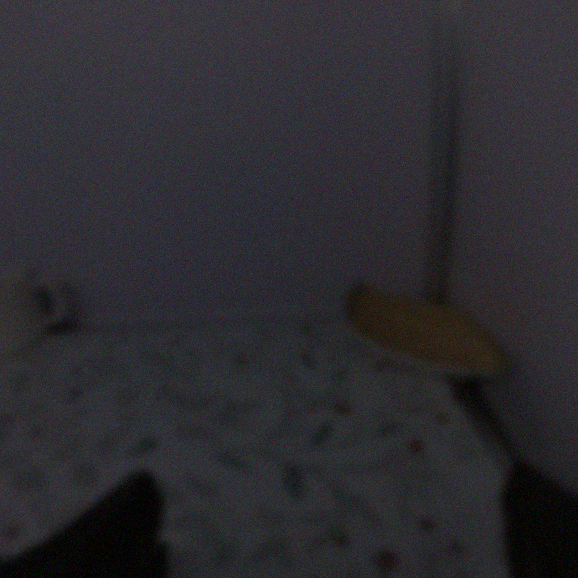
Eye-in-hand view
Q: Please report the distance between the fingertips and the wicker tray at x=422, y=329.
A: approximately 38.3 cm
